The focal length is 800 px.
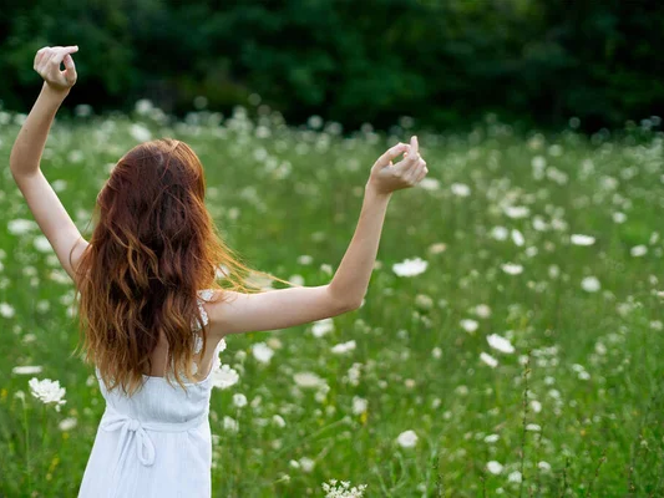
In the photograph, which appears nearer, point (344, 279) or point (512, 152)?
point (344, 279)

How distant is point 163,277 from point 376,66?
22.4 metres

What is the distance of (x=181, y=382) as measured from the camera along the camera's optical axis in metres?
1.55

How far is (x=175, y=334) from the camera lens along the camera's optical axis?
1530 millimetres

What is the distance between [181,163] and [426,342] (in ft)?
6.30

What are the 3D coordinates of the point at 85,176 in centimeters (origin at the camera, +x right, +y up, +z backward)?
(-194, 57, -624)

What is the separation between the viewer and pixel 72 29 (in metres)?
18.9

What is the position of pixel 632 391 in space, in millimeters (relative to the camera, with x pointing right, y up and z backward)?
(954, -453, -2540)

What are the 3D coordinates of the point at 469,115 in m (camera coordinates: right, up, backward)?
(4.05, 3.96, -23.57)

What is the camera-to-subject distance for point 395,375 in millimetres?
3025

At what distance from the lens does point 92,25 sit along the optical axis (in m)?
20.0

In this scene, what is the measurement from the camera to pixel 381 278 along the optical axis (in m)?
3.63

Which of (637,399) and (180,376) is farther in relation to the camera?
(637,399)

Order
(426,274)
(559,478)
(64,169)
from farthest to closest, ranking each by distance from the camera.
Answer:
(64,169) → (426,274) → (559,478)

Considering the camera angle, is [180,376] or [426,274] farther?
[426,274]

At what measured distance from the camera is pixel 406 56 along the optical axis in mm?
24063

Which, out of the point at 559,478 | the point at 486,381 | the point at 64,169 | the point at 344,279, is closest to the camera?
the point at 344,279

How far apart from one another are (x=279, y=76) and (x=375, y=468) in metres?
21.3

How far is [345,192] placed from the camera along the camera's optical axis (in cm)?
665

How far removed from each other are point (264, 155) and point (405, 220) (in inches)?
96.8

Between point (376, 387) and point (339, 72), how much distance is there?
20.9m

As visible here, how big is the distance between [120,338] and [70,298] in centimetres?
223

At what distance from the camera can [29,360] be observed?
2886 mm
